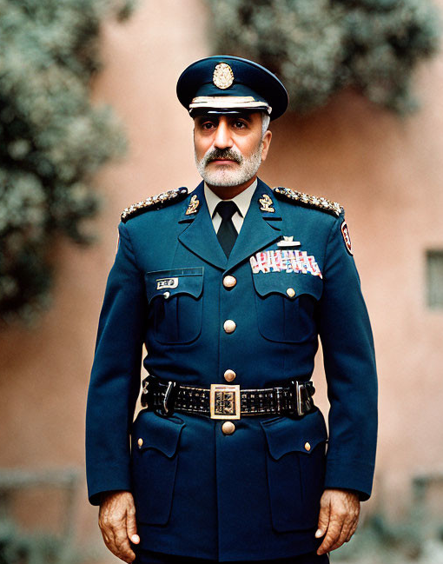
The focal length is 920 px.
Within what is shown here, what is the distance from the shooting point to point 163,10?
7.08 meters

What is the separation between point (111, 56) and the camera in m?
6.94

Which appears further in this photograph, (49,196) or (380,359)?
(380,359)

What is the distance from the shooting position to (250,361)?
7.56ft

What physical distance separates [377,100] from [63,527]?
13.1 ft

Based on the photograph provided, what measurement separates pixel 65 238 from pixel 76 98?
1.13 meters

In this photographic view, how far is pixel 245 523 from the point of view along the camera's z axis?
2244 millimetres

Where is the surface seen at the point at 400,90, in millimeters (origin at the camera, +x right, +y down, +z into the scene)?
(1411, -1504, 7273)

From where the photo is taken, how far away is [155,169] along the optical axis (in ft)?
22.9

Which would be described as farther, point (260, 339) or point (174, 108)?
point (174, 108)

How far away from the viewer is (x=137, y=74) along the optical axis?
700 centimetres

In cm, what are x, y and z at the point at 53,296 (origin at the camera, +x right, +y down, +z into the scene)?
(-122, 11, 667)

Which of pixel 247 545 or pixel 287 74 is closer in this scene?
pixel 247 545

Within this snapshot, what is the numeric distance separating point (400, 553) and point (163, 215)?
4.72 meters

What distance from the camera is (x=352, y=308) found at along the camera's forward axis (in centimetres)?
238

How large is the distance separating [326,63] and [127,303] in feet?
15.2

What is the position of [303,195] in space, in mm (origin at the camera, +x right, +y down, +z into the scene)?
(230, -241, 2584)

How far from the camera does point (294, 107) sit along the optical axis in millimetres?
6938

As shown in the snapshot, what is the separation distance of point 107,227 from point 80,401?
51.2 inches

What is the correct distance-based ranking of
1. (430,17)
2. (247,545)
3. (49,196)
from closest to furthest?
(247,545) → (49,196) → (430,17)

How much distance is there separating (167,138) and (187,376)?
16.0 feet

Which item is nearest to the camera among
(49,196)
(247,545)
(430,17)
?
(247,545)

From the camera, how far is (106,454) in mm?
2347
